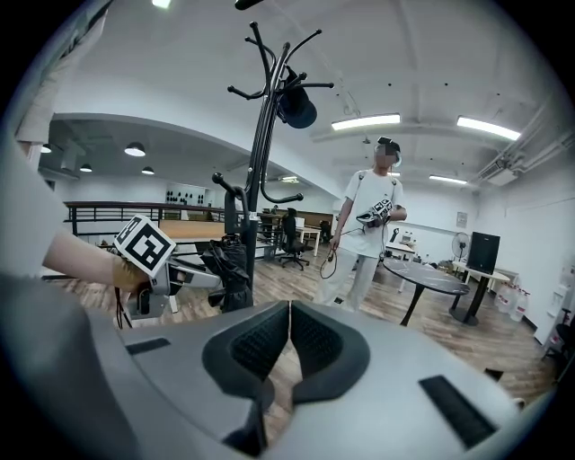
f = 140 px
### Pick the farther one: the umbrella @ (x=229, y=264) or the coat rack @ (x=260, y=135).
(A) the coat rack (B) the umbrella
(A) the coat rack

### Pick the farther one: the surface at (x=220, y=122) or the surface at (x=361, y=245).
(A) the surface at (x=361, y=245) (B) the surface at (x=220, y=122)
(B) the surface at (x=220, y=122)

### Pick the farther one: the surface at (x=384, y=309) or the surface at (x=289, y=158).
(A) the surface at (x=289, y=158) (B) the surface at (x=384, y=309)
(A) the surface at (x=289, y=158)

